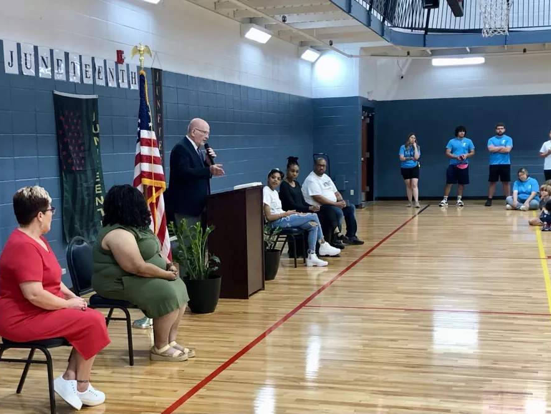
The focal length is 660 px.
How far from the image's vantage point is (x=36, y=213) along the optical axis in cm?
324

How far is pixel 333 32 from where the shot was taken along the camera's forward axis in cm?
1142

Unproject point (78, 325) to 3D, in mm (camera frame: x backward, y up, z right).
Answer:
(-3259, -580, -972)

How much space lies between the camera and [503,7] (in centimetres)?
1182

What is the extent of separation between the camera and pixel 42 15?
5715 mm

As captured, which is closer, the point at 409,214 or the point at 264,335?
the point at 264,335

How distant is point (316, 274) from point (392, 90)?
29.0ft

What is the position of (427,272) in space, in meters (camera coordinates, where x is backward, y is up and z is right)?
(-6.96, -0.68, 1.59)

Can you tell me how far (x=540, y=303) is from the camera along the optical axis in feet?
18.2

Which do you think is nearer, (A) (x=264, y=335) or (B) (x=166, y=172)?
(A) (x=264, y=335)

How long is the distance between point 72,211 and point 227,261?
152 centimetres

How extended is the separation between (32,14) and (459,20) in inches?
431

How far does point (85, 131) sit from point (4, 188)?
1.14 m

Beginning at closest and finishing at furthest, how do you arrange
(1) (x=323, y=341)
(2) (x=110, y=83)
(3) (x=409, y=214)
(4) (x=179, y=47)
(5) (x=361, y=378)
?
(5) (x=361, y=378) < (1) (x=323, y=341) < (2) (x=110, y=83) < (4) (x=179, y=47) < (3) (x=409, y=214)

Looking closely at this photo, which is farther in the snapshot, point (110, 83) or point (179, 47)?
point (179, 47)

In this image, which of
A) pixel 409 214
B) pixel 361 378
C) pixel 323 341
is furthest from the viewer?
pixel 409 214

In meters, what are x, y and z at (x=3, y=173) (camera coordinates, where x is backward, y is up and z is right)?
(-5.29, 0.26, -2.18)

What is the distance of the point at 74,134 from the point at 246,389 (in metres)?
3.38

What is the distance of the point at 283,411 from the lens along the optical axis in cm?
333

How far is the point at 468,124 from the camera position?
14577 mm

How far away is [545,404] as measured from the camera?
3.36 meters

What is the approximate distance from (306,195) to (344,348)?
3747 mm

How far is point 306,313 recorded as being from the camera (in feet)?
17.4
